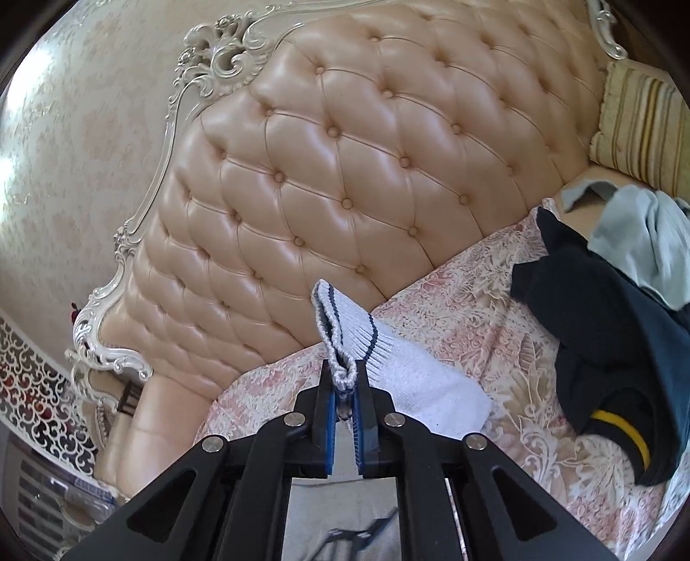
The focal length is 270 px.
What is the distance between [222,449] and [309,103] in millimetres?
520

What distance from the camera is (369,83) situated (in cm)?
36.3

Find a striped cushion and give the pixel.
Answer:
[638, 130]

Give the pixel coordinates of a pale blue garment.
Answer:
(647, 233)

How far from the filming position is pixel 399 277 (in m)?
0.59

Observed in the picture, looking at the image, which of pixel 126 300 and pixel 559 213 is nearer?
pixel 559 213

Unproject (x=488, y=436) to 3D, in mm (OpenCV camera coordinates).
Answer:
(173, 162, 246)

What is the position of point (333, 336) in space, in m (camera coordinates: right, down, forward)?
(-0.004, 0.019, 0.129)

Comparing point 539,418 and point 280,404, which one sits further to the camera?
point 280,404

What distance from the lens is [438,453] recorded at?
0.07 m

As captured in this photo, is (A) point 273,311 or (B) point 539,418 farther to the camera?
(A) point 273,311

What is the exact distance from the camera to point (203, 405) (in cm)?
82.4

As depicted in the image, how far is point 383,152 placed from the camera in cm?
43.5

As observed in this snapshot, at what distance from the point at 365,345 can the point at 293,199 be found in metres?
0.43

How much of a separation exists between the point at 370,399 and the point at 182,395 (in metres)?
0.96

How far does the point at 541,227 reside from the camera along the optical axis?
1.013 ft

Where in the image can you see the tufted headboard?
(345,173)

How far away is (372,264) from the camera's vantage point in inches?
22.51

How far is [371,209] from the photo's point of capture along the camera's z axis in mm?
503

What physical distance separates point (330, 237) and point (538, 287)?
39.4cm
